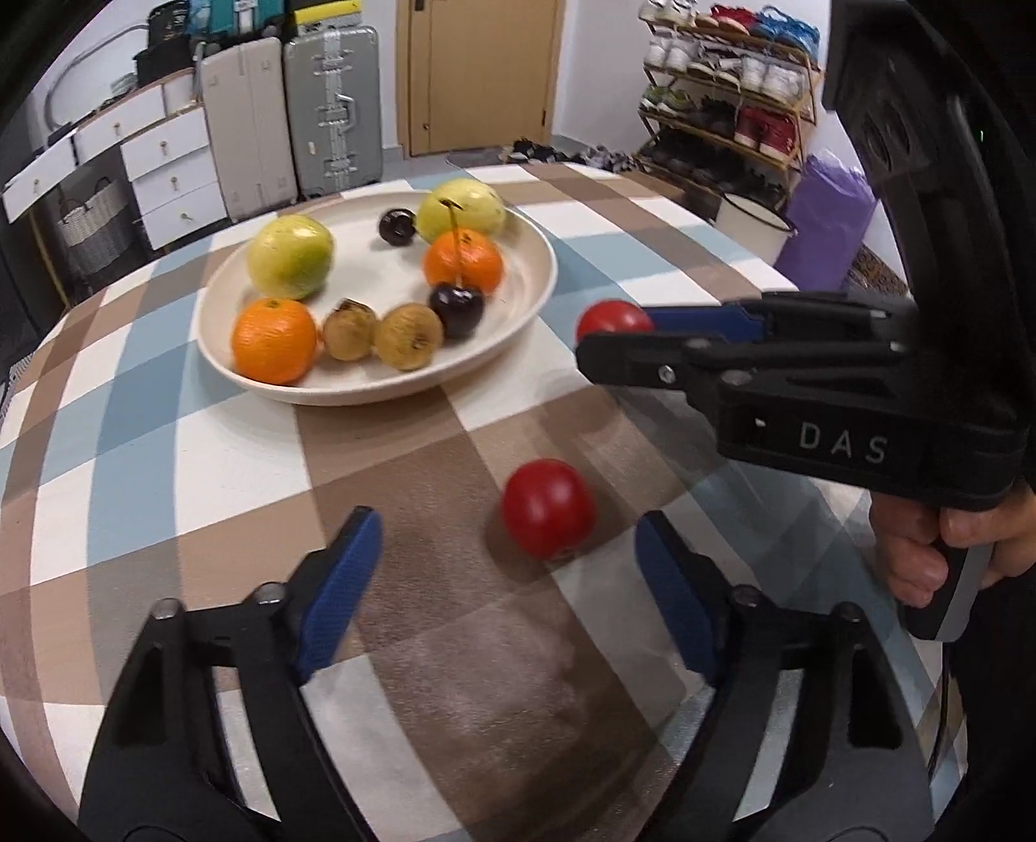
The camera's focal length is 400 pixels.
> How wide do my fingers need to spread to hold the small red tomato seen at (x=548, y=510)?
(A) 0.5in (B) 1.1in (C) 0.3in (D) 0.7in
(B)
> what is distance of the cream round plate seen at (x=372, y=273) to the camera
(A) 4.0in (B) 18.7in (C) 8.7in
(C)
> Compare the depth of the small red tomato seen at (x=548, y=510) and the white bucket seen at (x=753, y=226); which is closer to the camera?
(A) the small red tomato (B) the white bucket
(A)
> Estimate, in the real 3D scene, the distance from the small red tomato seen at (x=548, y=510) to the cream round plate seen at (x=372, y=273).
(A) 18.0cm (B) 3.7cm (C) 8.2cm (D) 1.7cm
(A)
